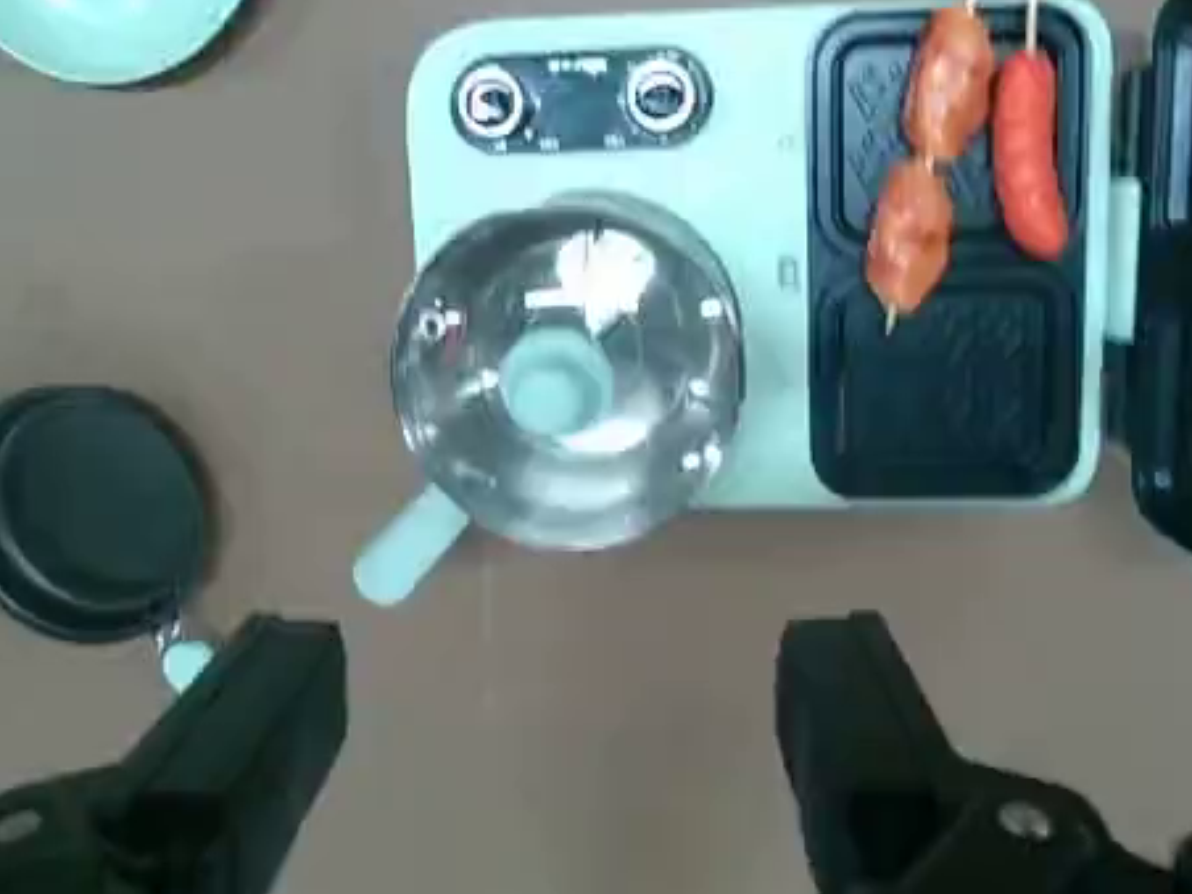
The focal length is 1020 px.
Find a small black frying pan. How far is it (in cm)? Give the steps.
Position in the image: (80, 510)
Endpoints: (49, 637), (146, 400)
Size in the image = sqrt((146 - 49)^2 + (637 - 400)^2) = 256 px
Real size ≈ 16.0 cm
Depth = focal length * real size / size in the image = 1020 * 16.0 / 256 = 63.8 cm
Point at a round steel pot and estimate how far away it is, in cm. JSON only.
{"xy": [568, 370], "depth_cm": 42.1}
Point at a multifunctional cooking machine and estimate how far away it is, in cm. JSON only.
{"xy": [758, 265], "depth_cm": 52.3}
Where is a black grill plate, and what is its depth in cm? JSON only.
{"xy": [953, 386], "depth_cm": 52.2}
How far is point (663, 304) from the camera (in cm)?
43.9
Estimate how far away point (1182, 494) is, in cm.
45.7
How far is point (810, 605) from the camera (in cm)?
60.0
